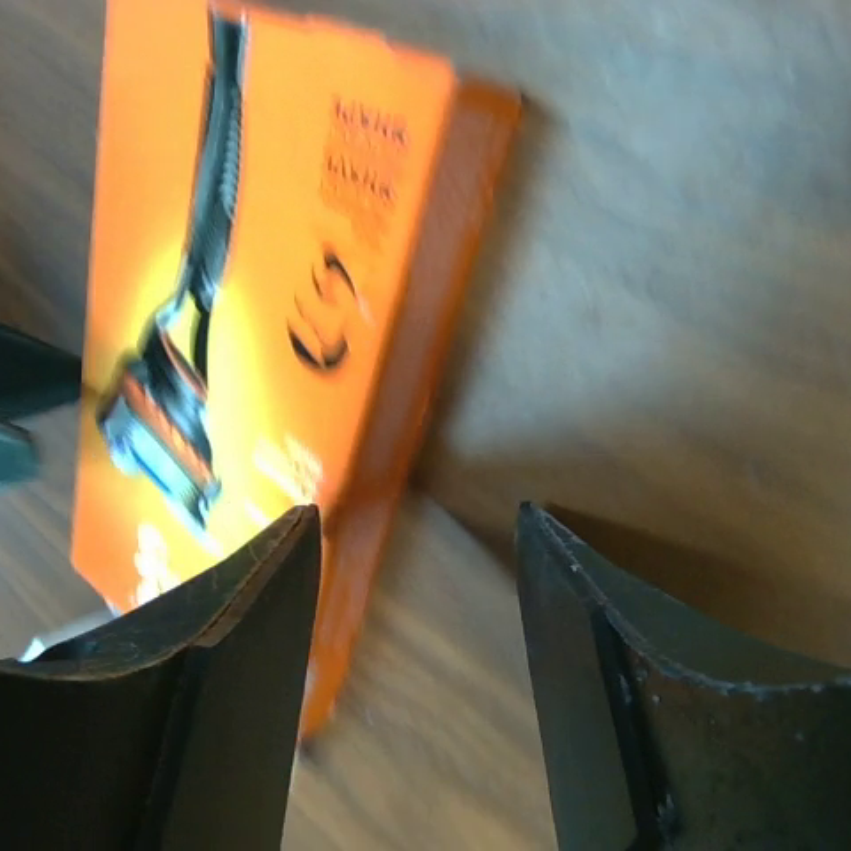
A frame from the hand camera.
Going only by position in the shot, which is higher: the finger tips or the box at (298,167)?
the box at (298,167)
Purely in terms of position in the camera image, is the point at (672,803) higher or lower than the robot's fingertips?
lower
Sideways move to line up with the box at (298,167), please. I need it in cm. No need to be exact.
2 cm left
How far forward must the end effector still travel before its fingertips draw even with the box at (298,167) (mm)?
47 mm
